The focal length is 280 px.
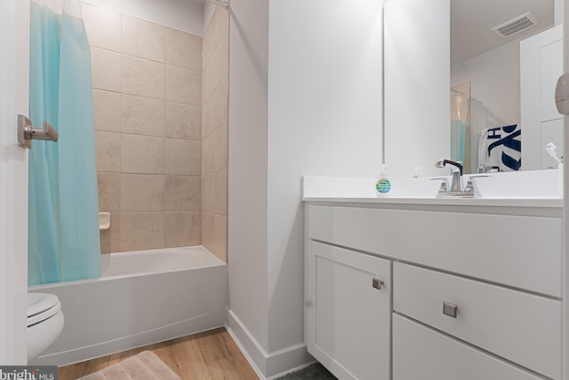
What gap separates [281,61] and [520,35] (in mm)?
991

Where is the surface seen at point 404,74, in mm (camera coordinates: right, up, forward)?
(695, 669, 1623)

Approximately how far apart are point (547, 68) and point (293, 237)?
3.93 feet

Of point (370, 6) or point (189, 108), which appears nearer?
point (370, 6)

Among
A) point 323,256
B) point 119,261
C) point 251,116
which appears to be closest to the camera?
point 323,256

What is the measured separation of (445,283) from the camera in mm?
756

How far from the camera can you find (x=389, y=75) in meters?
1.66

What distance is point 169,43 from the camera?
8.10 feet

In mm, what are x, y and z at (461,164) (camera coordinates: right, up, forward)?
(818, 118, 1295)

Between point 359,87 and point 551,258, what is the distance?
1262 mm

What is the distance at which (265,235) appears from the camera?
4.34ft

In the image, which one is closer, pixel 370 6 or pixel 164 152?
pixel 370 6

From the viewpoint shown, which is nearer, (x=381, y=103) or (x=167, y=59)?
(x=381, y=103)

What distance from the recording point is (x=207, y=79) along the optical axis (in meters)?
2.46

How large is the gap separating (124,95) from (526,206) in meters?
2.62

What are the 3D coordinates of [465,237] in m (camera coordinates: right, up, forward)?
(0.46, -0.12, 0.71)

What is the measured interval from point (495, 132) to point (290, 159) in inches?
35.1

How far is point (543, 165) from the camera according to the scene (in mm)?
1026

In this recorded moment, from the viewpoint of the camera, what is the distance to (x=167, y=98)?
2.46m

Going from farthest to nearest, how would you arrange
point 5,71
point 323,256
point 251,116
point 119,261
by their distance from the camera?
point 119,261
point 251,116
point 323,256
point 5,71

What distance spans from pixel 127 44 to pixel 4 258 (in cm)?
233

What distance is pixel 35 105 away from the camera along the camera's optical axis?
4.41ft

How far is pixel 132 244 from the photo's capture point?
91.5 inches
